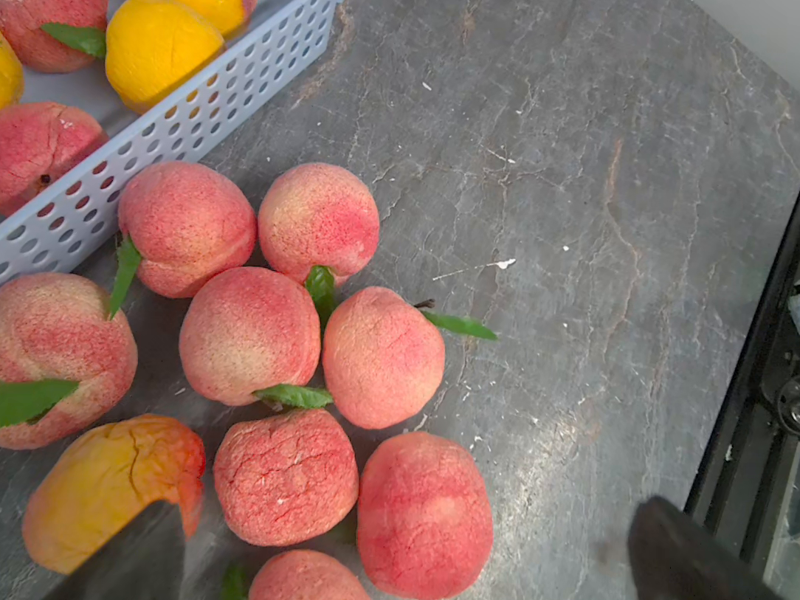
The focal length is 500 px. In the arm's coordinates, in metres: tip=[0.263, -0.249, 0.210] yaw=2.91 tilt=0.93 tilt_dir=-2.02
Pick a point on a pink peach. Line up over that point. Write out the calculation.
Pink peach: at (33, 137)
Spot straight below the gripper: (314, 499)
Error right in the picture ≈ -0.153 m
Error up in the picture ≈ 0.155 m
Picture right, in the arm's axes = (cos(yaw), sin(yaw)) = (cos(2.91), sin(2.91)) = (-0.973, 0.230)
Picture up, in the arm's axes = (-sin(yaw), cos(yaw)) = (-0.230, -0.973)
Move = error right * picture right + error up * picture up = -0.153 * (-0.973, 0.230) + 0.155 * (-0.230, -0.973) = (0.113, -0.186) m
Goal = tip + move = (0.263, -0.249) + (0.113, -0.186) = (0.376, -0.435) m
Distance to move = sqrt(0.113^2 + (-0.186)^2) = 0.218 m
Lined up before the move (within 0.02 m)? 0.218 >= 0.02, so no
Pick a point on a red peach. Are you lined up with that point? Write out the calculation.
Red peach: at (426, 516)
Spot straight below the gripper: (314, 499)
Error right in the picture ≈ 0.050 m
Error up in the picture ≈ -0.007 m
Picture right, in the arm's axes = (cos(yaw), sin(yaw)) = (cos(2.91), sin(2.91)) = (-0.973, 0.230)
Picture up, in the arm's axes = (-sin(yaw), cos(yaw)) = (-0.230, -0.973)
Move = error right * picture right + error up * picture up = 0.050 * (-0.973, 0.230) + (-0.007) * (-0.230, -0.973) = (-0.047, 0.018) m
Goal = tip + move = (0.263, -0.249) + (-0.047, 0.018) = (0.216, -0.231) m
Distance to move = sqrt((-0.047)^2 + 0.018^2) = 0.050 m
Lined up (within 0.02 m)? 0.050 >= 0.02, so no
